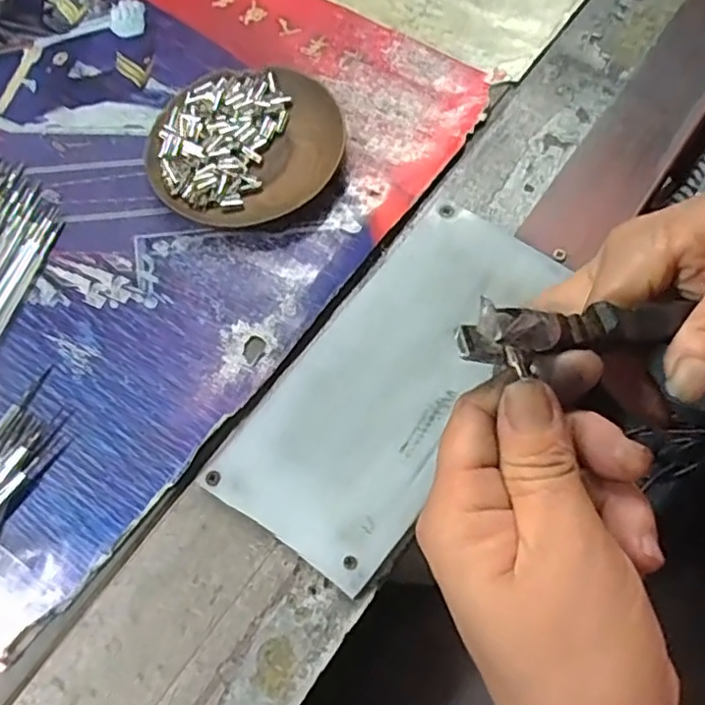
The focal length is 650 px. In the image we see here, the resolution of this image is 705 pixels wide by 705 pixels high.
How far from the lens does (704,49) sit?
39.9 centimetres

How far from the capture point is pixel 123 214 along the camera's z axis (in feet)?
1.26

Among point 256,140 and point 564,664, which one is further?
point 256,140

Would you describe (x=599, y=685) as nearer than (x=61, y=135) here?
Yes

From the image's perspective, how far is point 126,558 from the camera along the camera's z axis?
307 millimetres

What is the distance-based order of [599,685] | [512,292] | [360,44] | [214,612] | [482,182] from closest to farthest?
[599,685]
[214,612]
[512,292]
[482,182]
[360,44]

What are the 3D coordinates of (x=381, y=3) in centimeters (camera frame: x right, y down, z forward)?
(1.9, -23.2, 43.2)

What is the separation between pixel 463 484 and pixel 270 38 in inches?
14.02

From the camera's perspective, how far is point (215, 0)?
17.63 inches

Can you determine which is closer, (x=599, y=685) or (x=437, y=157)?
(x=599, y=685)

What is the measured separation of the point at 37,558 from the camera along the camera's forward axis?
1.010ft

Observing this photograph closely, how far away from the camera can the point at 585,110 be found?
390mm

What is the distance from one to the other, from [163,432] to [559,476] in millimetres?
209

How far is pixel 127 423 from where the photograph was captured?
13.10 inches

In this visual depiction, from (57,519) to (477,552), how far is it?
0.22 metres

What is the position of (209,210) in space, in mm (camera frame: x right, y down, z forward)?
(-81, -80, 367)

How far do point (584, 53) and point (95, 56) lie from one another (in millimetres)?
318

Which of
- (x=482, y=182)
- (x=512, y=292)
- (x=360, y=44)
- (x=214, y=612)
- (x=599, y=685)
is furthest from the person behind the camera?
(x=360, y=44)

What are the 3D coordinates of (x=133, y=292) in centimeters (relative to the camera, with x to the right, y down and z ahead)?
(-12.3, -3.4, 36.4)

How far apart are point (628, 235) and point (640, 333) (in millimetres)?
47

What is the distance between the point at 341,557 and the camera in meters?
0.29

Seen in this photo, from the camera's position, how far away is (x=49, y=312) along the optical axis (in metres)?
0.36

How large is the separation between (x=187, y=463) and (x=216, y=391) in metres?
0.04
